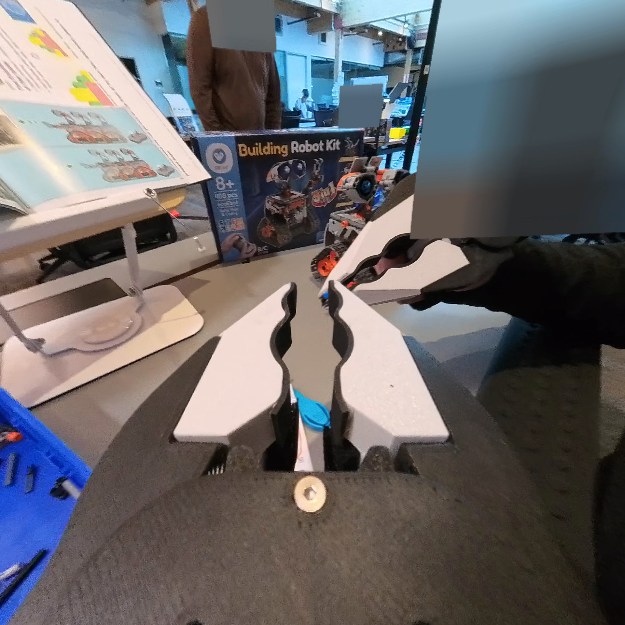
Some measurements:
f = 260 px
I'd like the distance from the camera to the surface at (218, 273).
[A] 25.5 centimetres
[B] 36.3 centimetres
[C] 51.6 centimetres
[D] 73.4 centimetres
[C]
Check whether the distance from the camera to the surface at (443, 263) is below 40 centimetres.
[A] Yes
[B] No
[A]
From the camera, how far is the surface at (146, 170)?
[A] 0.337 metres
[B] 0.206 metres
[A]
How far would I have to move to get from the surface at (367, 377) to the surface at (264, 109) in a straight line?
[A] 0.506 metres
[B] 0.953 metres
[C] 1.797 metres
[C]
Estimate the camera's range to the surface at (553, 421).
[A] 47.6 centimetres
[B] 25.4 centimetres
[B]
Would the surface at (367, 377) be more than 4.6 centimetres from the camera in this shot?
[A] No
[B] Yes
[B]
